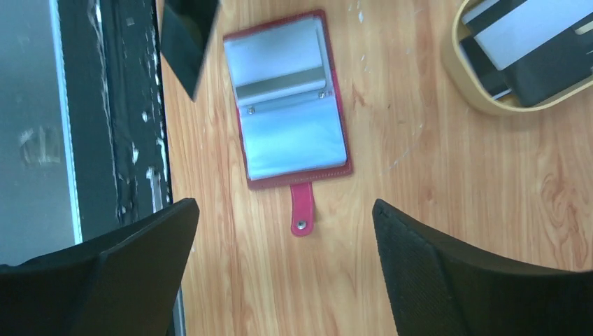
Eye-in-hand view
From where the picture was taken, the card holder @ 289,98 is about 28 cm away.
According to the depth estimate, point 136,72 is 33 cm from the camera.
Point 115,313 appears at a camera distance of 8 cm.
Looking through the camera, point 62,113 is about 35 cm away.
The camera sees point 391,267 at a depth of 12 cm.
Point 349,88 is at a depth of 28 cm.
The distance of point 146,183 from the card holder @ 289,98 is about 19 cm.
